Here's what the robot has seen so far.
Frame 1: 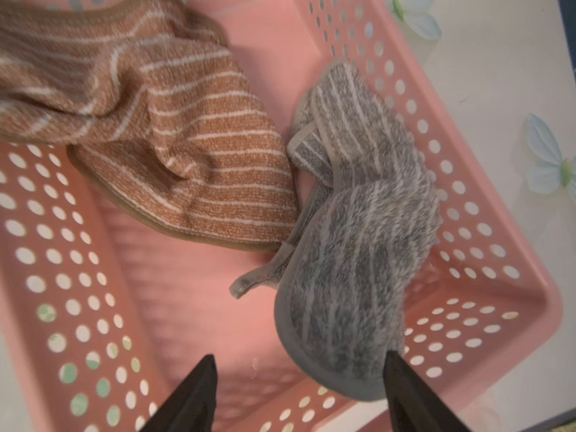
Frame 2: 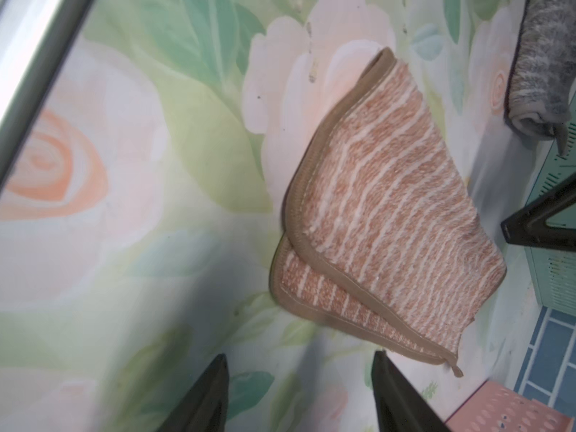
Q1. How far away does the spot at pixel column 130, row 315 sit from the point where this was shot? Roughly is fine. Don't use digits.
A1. Nine centimetres.

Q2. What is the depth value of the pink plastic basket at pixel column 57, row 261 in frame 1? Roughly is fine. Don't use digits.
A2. Fourteen centimetres.

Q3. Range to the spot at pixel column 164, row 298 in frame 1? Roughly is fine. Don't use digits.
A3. Nineteen centimetres.

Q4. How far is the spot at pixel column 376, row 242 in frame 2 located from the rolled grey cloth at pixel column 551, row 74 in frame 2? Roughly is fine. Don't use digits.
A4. Twenty-three centimetres.

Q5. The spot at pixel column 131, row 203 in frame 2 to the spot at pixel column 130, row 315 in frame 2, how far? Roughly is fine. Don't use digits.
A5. Four centimetres.

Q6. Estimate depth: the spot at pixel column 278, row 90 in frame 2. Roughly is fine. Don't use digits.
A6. Eleven centimetres.

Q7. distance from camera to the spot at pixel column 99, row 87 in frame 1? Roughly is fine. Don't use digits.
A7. Sixteen centimetres.

